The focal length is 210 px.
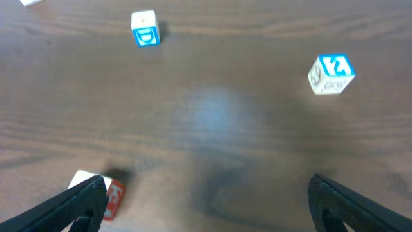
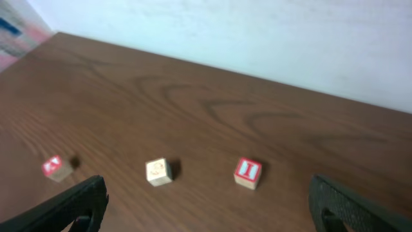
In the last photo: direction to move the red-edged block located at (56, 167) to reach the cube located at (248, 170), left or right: right
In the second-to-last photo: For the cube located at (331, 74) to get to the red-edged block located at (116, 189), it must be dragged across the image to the left.
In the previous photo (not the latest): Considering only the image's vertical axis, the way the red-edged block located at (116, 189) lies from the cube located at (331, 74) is down.
